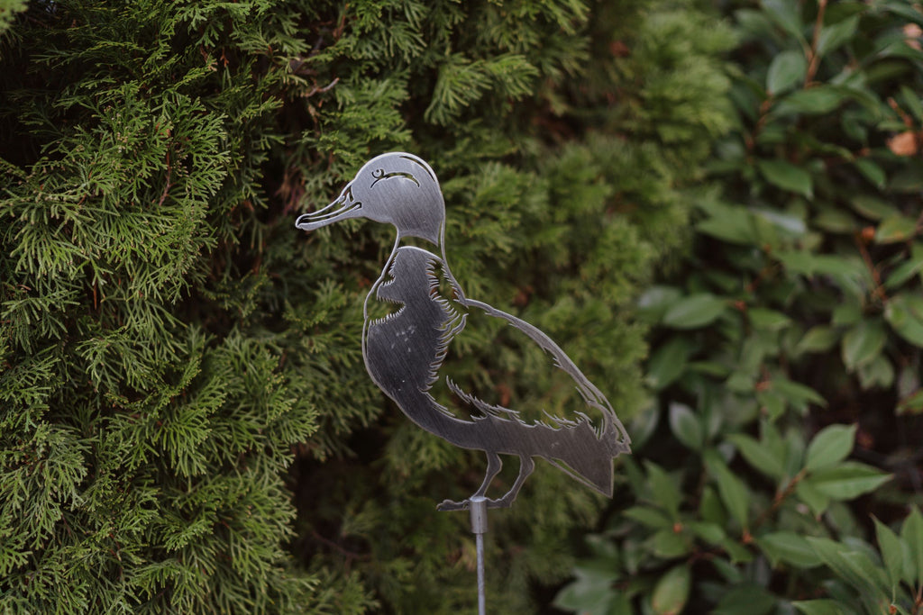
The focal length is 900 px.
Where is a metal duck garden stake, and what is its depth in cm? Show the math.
Location: (436, 330)
Opposite edges: (348, 185), (608, 495)
Apparent size = √((608 - 348)² + (495 - 185)²) = 405 px
Real size ≈ 29.0 cm
Distance = focal length · real size / apparent size = 900 · 29.0 / 405 = 64.4 cm
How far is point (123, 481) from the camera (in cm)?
65.9
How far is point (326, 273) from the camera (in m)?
0.736
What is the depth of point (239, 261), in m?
0.737
